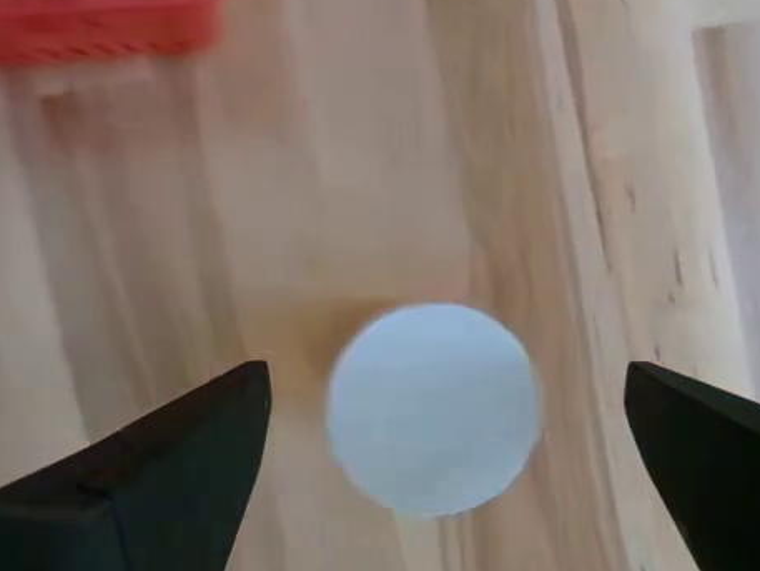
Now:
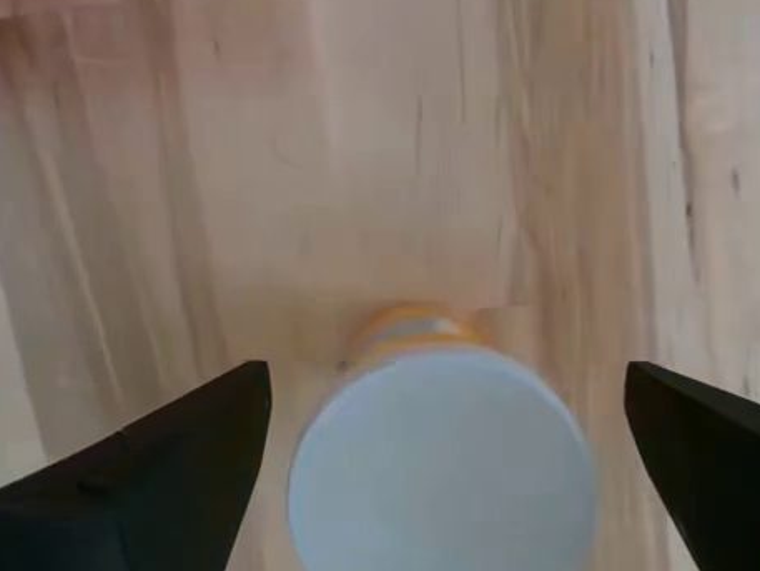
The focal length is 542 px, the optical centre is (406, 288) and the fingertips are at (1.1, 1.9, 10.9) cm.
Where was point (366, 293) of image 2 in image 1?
[355, 293]
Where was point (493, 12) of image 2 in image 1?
[439, 76]
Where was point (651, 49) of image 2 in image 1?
[558, 99]
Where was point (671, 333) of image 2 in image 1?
[594, 309]
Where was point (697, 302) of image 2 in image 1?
[612, 285]
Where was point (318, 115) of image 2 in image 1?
[312, 157]
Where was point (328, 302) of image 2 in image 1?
[325, 302]
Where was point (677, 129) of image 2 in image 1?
[584, 160]
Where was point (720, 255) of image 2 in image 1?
[626, 249]
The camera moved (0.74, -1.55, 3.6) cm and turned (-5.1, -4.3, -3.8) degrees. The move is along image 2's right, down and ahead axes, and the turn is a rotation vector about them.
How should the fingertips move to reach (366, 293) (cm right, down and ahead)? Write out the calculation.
Same point in image 1: (355, 293)
Lens distortion: small
Corrected for the turn = (355, 293) rotated by (5.1, 4.3, 3.8) degrees = (397, 243)
Parallax in y = 243 - 293 = -50 px
Pixels from centre = 243 - 288 = -45 px
Depth = (focal length × move down - pixels from centre × move ahead) / parallax = (542 × (-1.55) - (-45) × 3.6) / (-50) = (-840.1 - (-162)) / (-50) = -678.1 / (-50) = 13.6 cm
Right of the camera = (x - centre x) × depth / focal length = (366 - 406) × 13.6 / 542 = -1.0 cm
Down from the camera = (y - centre y) × depth / focal length = (293 - 288) × 13.6 / 542 = 0.1 cm
Offset = (right, down, depth) - fingertips = (-1.0, 0.1, 13.6) - (1.1, 1.9, 10.9) = (-2.1, -1.8, 2.7) cm
Would the fingertips close on that exact spot? no
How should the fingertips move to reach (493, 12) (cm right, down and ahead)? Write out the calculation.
Same point in image 1: (439, 76)
Lens distortion: small
Corrected for the turn = (439, 76) rotated by (5.1, 4.3, 3.8) degrees = (499, 20)
Parallax in y = 20 - 12 = 8 px, too small to triangulate
Depth ≈ 13.2 cm
Right of the camera = (x - centre x) × depth / focal length = (493 - 406) × 13.2 / 542 = 2.1 cm
Down from the camera = (y - centre y) × depth / focal length = (12 - 288) × 13.2 / 542 = -6.7 cm
Offset = (right, down, depth) - fingertips = (2.1, -6.7, 13.2) - (1.1, 1.9, 10.9) = (1.0, -8.6, 2.3) cm
Would the fingertips close on that exact spot? no
